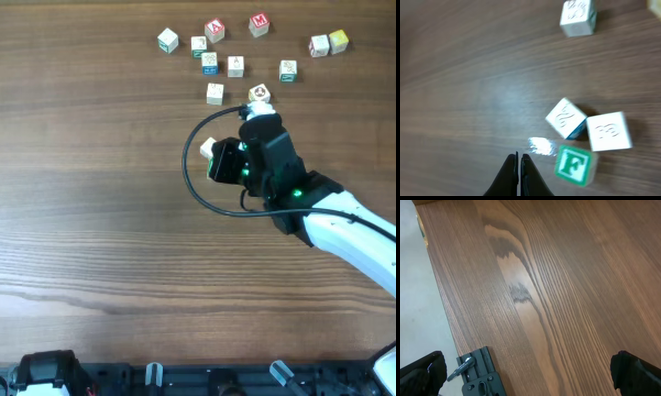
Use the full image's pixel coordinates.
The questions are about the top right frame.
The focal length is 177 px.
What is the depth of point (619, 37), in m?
0.190
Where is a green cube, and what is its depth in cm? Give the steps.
Position in the image: (573, 164)
Opposite edges: (570, 182), (580, 148)
Span in the image = √((580 − 570)² + (182 − 148)²) = 35 px
True span ≈ 3.1 cm
Depth = focal length × true span / span in the image = 177 × 3.1 / 35 = 15.7 cm
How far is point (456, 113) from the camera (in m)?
0.315
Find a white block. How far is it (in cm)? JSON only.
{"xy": [602, 133], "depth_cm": 15.1}
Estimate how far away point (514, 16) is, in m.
0.292
